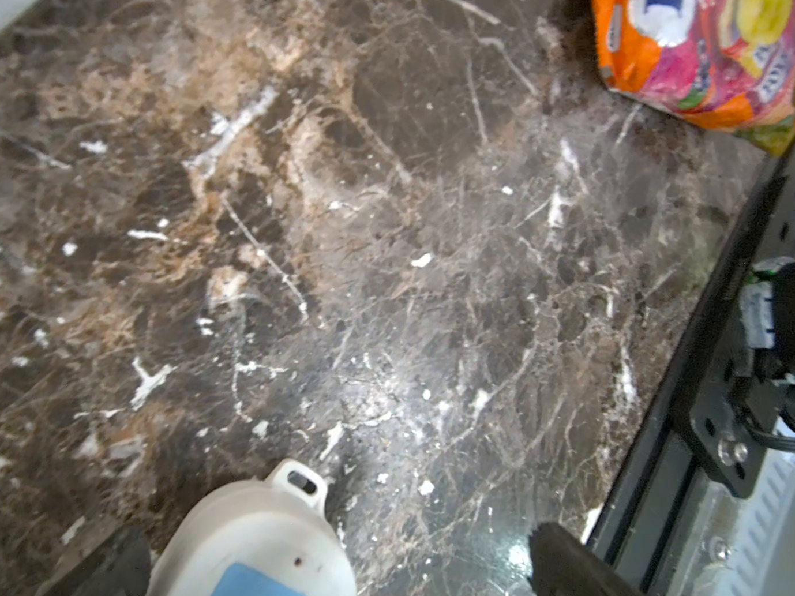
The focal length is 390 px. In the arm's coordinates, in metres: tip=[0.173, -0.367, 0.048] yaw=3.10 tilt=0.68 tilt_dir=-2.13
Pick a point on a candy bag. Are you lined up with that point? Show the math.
Candy bag: pixel (709, 45)
Where the gripper would land if lowered vertically: (324, 537)
Error right in the picture ≈ 0.209 m
Error up in the picture ≈ 0.196 m
Picture right, in the arm's axes = (cos(yaw), sin(yaw)) = (cos(3.10), sin(3.10)) = (-0.999, 0.042)
Picture up, in the arm's axes = (-sin(yaw), cos(yaw)) = (-0.042, -0.999)
Move = error right × picture right + error up × picture up = 0.209 × (-0.999, 0.042) + 0.196 × (-0.042, -0.999) = (-0.217, -0.187) m
New position = tip + move = (0.173, -0.367) + (-0.217, -0.187) = (-0.044, -0.554) m
Distance to move = √((-0.217)² + (-0.187)²) = 0.286 m
Lined up (within 0.02 m)? 0.286 ≥ 0.02, so no
